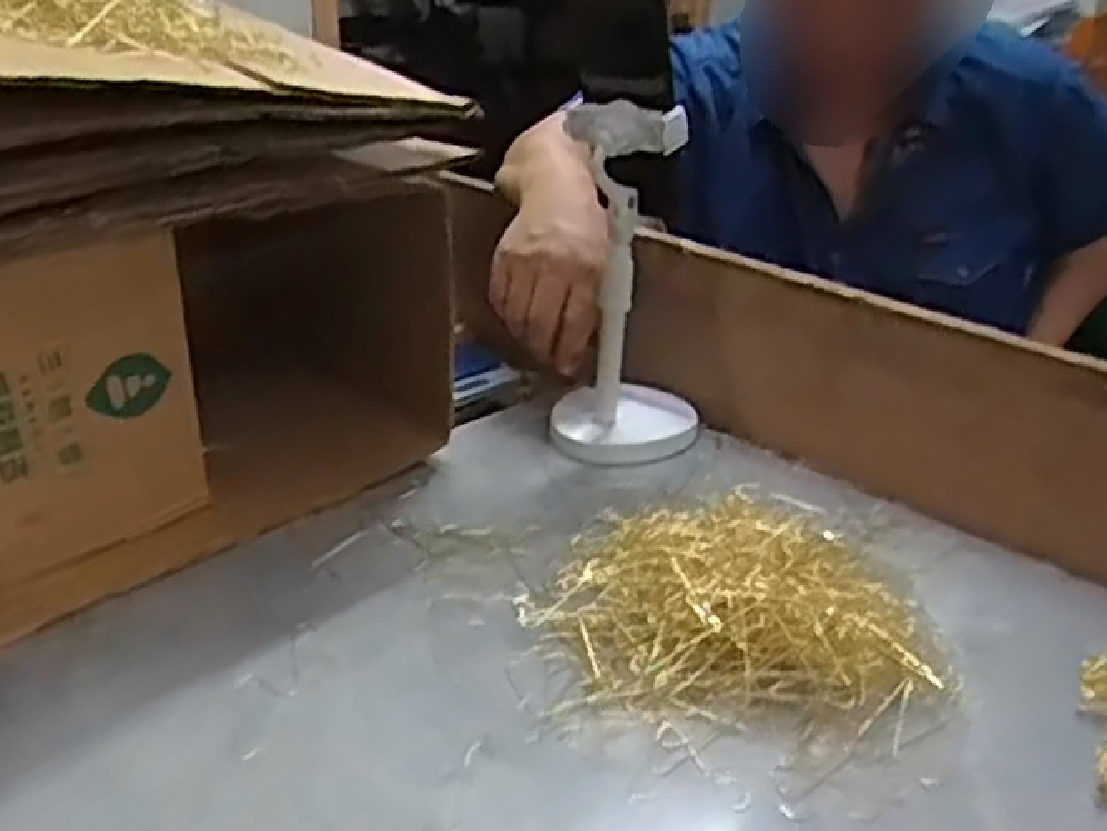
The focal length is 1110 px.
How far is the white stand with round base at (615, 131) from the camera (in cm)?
84.8
